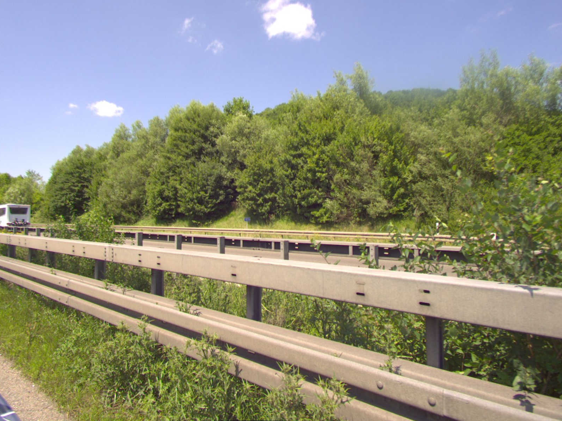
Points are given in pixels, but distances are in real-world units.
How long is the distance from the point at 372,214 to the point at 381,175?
521cm

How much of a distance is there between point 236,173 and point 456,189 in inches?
743

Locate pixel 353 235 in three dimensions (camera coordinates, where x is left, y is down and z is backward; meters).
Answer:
(-4.15, 1.39, -20.44)

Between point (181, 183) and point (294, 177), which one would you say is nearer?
point (294, 177)

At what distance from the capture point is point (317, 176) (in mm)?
26870

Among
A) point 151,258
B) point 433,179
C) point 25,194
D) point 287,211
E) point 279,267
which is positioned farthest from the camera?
point 25,194

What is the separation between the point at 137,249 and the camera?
829 centimetres

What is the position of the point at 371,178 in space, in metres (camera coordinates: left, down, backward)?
(-6.27, -2.17, -24.91)

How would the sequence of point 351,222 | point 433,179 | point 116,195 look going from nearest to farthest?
1. point 433,179
2. point 351,222
3. point 116,195

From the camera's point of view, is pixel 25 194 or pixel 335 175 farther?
pixel 25 194

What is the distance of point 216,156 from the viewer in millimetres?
38530

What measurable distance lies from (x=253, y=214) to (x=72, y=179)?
40637mm

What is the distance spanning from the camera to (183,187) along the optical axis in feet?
119

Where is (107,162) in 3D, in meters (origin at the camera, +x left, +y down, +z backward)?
(27.68, -7.37, -54.15)

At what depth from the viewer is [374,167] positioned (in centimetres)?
2754

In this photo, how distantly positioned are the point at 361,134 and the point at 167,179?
76.7 ft

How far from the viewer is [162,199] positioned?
131 feet

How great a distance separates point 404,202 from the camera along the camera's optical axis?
2363 centimetres

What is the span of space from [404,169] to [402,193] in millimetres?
1619

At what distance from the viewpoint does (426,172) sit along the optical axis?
69.7 ft

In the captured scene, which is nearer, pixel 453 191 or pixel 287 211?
pixel 453 191

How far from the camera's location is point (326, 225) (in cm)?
2714

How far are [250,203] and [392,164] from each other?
12.5 meters
